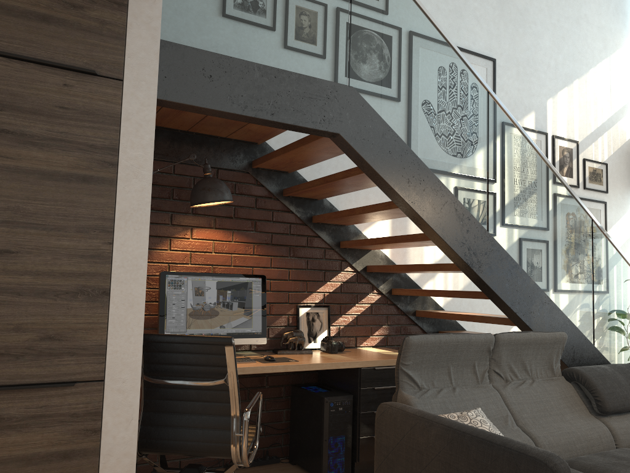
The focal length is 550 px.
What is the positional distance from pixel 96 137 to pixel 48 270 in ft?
1.72

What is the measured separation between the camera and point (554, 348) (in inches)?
132

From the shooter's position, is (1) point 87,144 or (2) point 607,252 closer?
(1) point 87,144

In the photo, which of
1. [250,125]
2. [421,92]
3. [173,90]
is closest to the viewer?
[173,90]

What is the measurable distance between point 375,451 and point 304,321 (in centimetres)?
138

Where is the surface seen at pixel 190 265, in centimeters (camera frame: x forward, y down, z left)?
(361, 19, 82)

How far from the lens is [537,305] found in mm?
3489

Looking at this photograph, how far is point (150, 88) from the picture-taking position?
2.18 metres

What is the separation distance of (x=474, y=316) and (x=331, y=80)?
2.07m

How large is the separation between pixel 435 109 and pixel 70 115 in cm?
203

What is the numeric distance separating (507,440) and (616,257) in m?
2.52

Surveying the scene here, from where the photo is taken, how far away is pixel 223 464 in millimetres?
3645

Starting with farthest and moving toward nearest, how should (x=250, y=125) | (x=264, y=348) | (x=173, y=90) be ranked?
1. (x=264, y=348)
2. (x=250, y=125)
3. (x=173, y=90)

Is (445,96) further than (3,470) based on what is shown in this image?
Yes

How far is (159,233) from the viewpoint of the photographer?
3.52 meters

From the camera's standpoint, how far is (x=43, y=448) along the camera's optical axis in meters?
1.92

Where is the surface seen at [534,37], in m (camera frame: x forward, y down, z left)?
(5.51, -2.01, -2.22)

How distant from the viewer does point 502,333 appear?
3.12m

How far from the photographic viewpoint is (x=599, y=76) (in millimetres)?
6021

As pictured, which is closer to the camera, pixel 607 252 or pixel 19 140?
pixel 19 140

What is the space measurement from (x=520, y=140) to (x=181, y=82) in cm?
226

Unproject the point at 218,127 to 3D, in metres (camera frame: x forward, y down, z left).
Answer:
(3.49, -0.70, 0.62)

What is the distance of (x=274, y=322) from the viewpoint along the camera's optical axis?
388cm
